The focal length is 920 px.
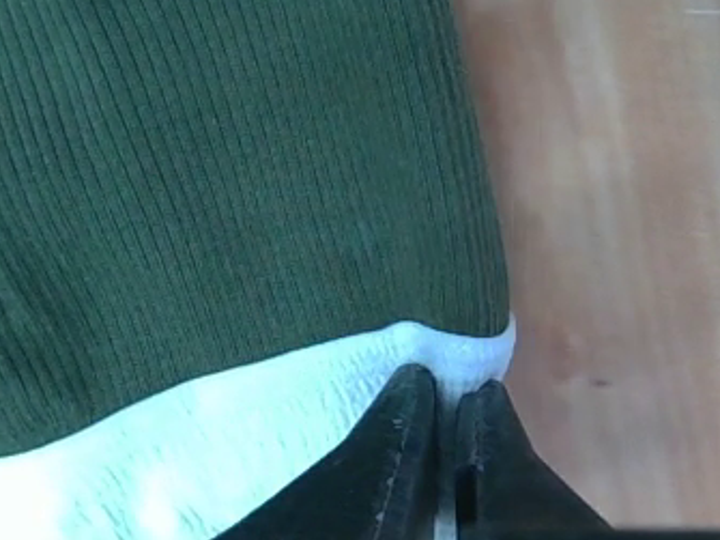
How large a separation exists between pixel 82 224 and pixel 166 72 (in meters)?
0.028

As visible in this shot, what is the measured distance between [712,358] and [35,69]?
0.384 ft

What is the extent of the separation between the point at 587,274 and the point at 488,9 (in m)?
0.045

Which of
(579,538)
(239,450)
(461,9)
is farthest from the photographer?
(239,450)

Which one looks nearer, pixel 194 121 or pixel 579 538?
pixel 579 538

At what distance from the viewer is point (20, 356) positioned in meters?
0.157

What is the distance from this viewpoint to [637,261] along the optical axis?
0.483ft

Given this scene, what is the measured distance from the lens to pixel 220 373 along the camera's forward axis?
160 millimetres

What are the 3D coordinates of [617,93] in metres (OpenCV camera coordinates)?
(0.039, -0.027, 0.136)

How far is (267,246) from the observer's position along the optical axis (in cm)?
14.9

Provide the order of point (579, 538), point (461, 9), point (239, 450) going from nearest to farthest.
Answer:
point (579, 538) → point (461, 9) → point (239, 450)

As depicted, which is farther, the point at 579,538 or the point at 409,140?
the point at 409,140

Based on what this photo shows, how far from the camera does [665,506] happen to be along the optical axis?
166mm

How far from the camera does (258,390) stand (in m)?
0.161

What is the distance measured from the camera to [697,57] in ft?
0.438

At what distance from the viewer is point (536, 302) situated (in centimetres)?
15.1

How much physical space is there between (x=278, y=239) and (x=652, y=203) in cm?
6.0

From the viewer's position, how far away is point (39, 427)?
0.536 ft

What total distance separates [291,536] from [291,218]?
2.82 inches

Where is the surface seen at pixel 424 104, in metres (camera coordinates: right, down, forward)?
(0.010, -0.025, 0.138)

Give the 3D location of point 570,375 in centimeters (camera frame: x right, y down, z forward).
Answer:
(3.7, 1.8, 15.6)

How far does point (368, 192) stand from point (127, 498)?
7.2cm

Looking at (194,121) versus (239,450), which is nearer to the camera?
(194,121)
